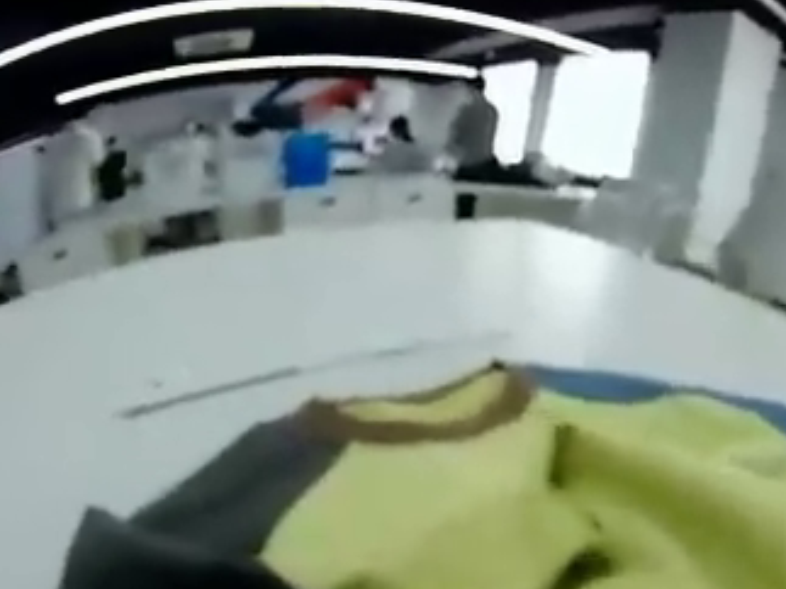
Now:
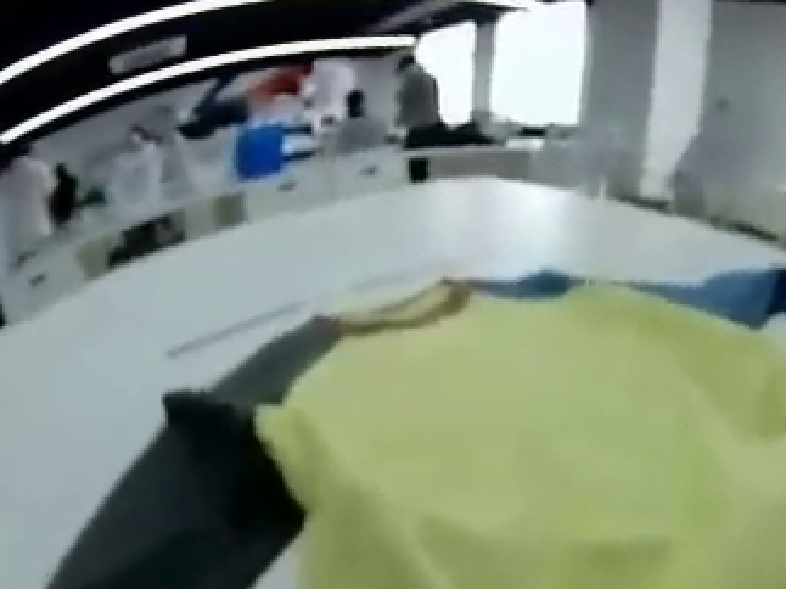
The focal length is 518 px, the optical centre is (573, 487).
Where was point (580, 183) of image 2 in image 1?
[628, 242]
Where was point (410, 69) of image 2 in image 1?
[471, 99]
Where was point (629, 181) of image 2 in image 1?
[676, 244]
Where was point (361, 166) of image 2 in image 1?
[406, 192]
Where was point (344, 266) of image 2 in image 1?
[369, 316]
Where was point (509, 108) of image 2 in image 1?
[562, 154]
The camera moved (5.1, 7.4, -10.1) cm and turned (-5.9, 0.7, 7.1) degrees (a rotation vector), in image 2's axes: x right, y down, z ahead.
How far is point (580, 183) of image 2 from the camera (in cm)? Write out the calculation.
Same point in image 1: (628, 242)
Lens distortion: too large to triangulate
Estimated depth ≈ 234.2 cm
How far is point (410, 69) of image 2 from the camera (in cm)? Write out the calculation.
Same point in image 1: (471, 99)
Lens distortion: too large to triangulate
Estimated depth ≈ 338.8 cm
